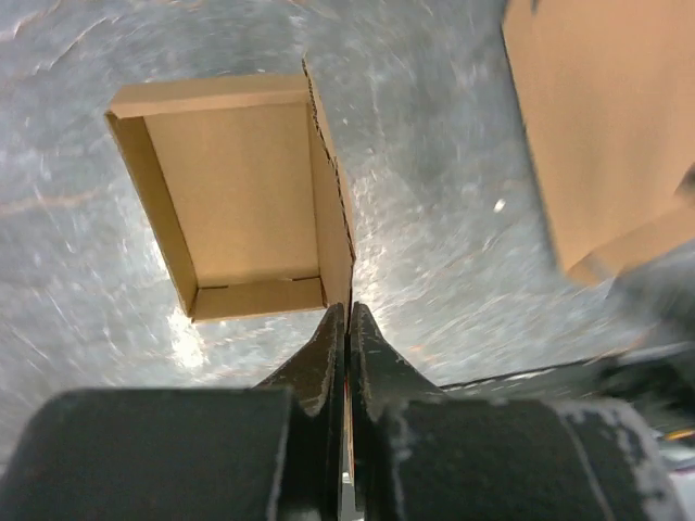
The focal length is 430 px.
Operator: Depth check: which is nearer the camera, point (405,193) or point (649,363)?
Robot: point (405,193)
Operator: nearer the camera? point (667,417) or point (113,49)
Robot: point (113,49)
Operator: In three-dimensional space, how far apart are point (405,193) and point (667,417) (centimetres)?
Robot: 35.2
